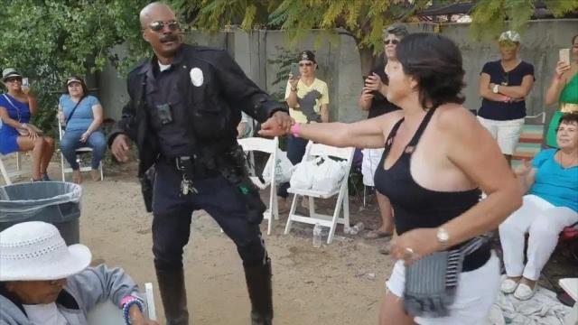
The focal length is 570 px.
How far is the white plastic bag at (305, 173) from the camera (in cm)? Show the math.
Opposite edges: (315, 157), (303, 189)
Physical size ≈ 32.7 cm
Size in the image = sqrt((315 - 303)^2 + (189 - 157)^2) = 34 px
Distance from the camera = focal length * physical size / size in the image = 570 * 32.7 / 34 = 548.2 cm
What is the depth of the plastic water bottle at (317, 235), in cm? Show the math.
Opposite edges: (317, 223), (317, 247)
Physical size ≈ 22.4 cm
Size in the image = 247 - 223 = 24 px
Distance from the camera = focal length * physical size / size in the image = 570 * 22.4 / 24 = 532.0 cm
